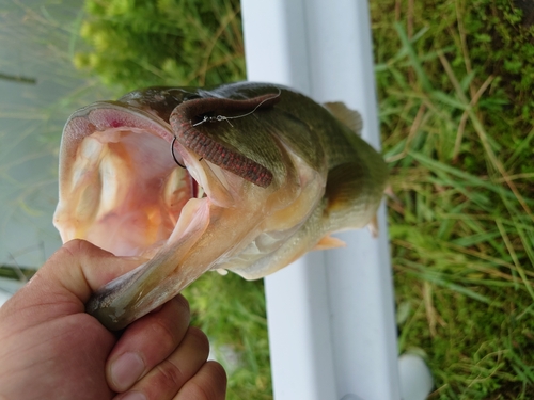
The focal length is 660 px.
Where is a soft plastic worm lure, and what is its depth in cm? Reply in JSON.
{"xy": [216, 147], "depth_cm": 25.2}
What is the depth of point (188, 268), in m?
0.263
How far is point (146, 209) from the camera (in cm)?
32.6
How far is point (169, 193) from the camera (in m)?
0.340
